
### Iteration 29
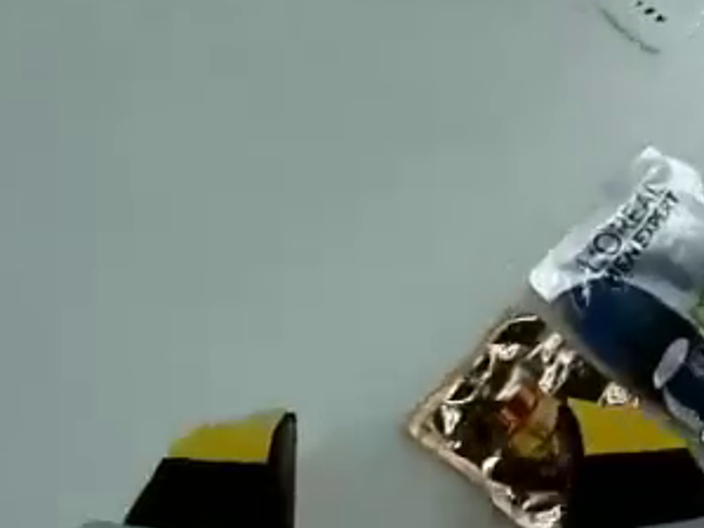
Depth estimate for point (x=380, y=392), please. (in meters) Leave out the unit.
0.167

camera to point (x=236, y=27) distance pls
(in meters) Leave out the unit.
0.247

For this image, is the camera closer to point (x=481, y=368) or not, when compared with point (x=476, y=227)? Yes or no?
Yes.


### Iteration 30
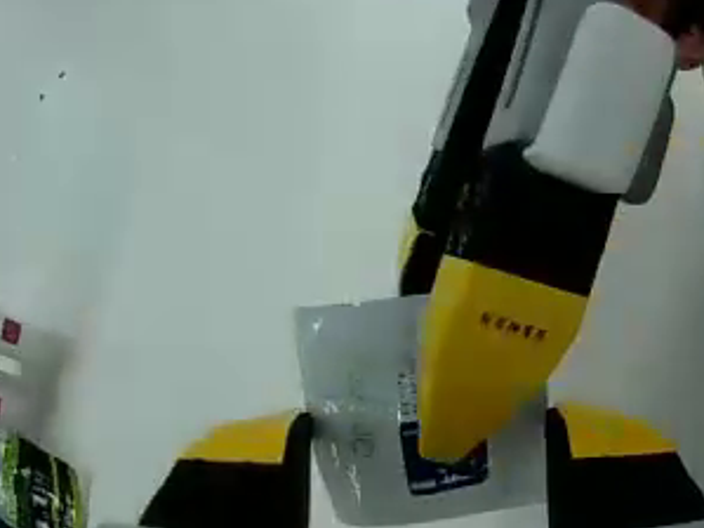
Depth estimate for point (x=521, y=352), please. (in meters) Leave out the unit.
0.095

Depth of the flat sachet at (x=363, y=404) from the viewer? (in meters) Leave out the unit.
0.118

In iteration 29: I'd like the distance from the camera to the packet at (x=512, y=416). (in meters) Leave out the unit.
0.156

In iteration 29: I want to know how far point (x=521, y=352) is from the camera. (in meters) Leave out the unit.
0.167

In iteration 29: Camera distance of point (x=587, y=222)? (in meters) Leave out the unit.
0.191

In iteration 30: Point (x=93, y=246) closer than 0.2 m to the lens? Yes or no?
No.

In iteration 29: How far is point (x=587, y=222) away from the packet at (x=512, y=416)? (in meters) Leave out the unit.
0.089

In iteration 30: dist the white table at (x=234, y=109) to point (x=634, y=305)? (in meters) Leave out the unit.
0.285

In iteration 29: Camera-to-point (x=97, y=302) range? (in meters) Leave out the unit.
0.180

